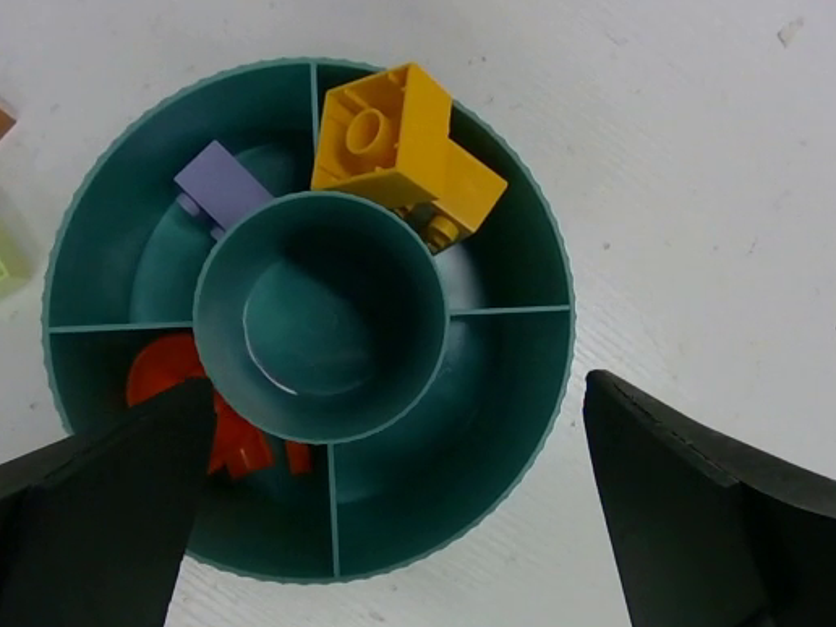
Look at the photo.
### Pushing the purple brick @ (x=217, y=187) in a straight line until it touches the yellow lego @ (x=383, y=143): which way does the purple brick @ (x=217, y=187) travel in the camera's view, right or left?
right

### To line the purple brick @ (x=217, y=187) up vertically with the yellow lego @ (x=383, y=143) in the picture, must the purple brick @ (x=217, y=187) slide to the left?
no

